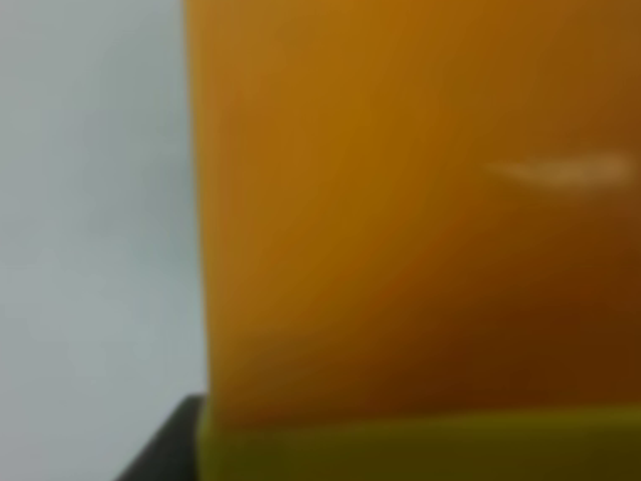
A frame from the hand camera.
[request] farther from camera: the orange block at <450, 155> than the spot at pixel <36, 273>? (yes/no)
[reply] no
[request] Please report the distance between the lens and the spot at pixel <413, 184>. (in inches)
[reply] 4 in
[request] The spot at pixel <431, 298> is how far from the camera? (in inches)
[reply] 4 in
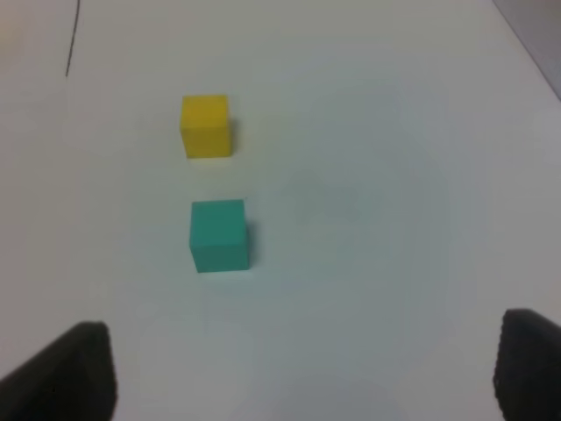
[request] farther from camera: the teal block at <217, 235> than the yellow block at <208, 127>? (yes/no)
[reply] no
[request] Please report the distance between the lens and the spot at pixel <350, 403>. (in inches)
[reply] 13 in
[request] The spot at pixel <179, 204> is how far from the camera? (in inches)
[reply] 18 in
